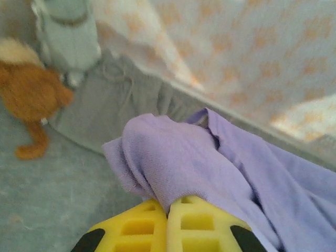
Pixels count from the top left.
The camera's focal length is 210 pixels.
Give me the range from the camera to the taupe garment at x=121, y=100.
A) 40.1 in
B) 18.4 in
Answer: B
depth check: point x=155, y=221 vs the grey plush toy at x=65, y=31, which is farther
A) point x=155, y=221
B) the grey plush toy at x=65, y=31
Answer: B
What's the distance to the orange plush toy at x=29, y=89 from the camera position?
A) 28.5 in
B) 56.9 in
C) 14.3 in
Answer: C
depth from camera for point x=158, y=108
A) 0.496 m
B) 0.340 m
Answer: A
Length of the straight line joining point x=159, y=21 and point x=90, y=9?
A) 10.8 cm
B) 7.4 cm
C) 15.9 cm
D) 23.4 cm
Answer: C
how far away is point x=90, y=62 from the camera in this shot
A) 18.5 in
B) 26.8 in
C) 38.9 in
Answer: A
